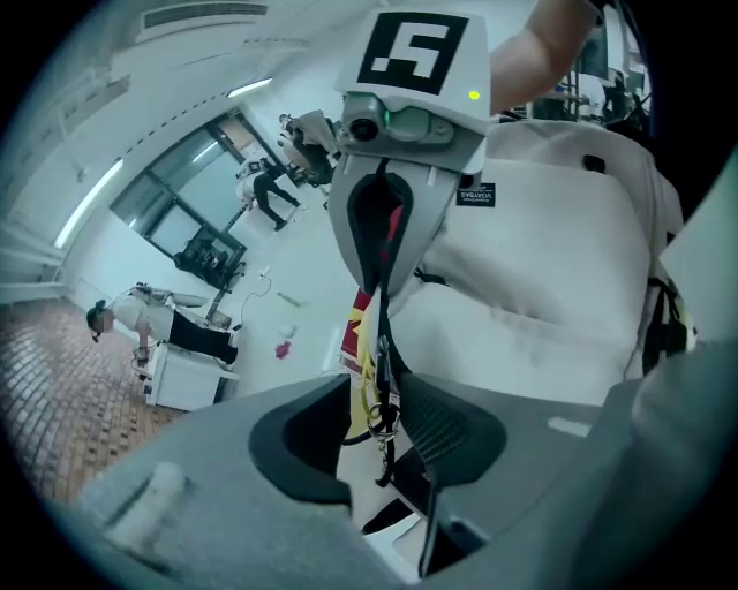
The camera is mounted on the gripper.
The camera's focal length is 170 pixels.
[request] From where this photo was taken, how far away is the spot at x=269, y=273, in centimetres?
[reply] 206.3 cm
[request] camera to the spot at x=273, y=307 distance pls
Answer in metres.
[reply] 1.658 m
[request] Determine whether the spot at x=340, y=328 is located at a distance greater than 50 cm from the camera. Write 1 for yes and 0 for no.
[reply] 1
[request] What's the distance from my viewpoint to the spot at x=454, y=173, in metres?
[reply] 0.087 m
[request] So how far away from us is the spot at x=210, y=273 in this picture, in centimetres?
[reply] 221.6 cm
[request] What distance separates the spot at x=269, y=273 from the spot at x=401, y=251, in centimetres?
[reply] 237.3 cm
